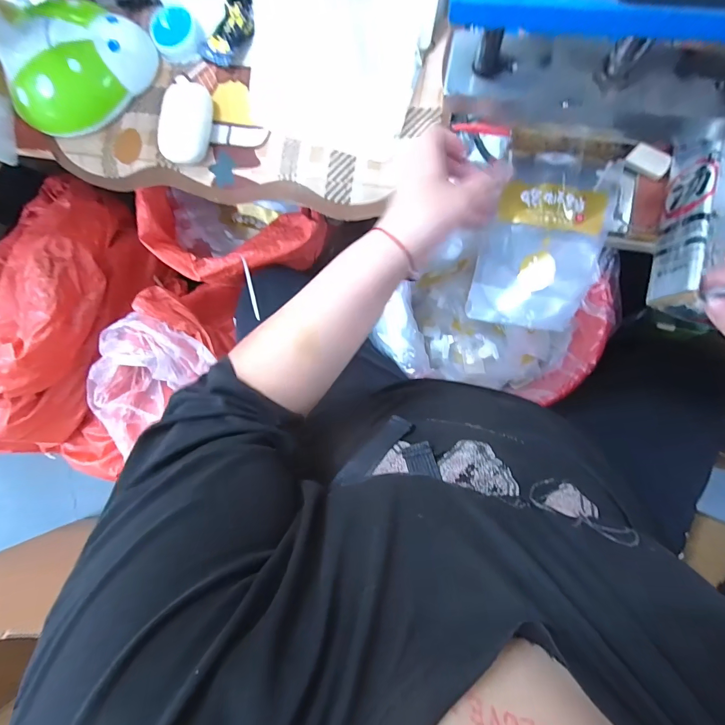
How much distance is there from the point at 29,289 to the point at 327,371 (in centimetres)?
59.8

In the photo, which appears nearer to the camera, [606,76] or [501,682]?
[501,682]

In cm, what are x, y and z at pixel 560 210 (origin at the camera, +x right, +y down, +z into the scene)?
(18.5, -14.2, 35.2)

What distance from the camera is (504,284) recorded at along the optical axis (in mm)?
364

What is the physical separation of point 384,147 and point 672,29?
0.949 feet

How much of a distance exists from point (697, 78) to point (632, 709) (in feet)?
1.251

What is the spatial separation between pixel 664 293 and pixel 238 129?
50.3cm

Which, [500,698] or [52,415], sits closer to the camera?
[500,698]

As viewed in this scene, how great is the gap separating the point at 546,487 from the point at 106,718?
0.298 metres

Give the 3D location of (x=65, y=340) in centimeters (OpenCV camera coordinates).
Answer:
(-51.4, -3.7, 65.1)

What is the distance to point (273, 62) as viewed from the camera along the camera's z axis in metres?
0.444

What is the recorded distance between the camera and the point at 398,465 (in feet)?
1.093

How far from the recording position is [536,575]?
0.702ft

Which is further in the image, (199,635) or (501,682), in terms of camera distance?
(501,682)

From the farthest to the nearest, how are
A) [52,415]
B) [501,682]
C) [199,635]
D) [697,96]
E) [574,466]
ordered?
[52,415]
[574,466]
[697,96]
[501,682]
[199,635]

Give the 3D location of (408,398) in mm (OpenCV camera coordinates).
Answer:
(61, 48, 503)

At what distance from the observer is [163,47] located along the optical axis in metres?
0.463

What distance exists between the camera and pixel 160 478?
0.799 feet

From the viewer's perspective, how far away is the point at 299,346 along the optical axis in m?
0.326

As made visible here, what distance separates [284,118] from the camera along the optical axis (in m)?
0.453

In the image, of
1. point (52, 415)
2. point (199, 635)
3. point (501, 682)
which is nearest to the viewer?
point (199, 635)

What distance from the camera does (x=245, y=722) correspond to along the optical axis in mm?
133

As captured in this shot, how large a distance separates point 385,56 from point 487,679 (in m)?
0.550
